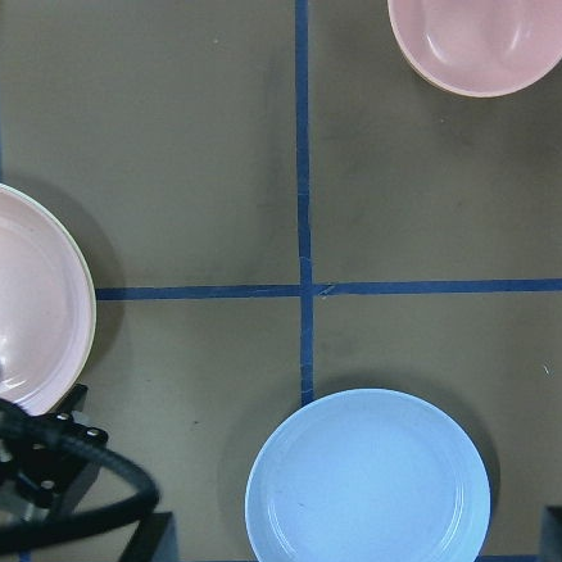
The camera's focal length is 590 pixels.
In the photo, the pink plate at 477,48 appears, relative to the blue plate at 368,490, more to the right.
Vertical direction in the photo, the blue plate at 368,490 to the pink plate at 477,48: up.
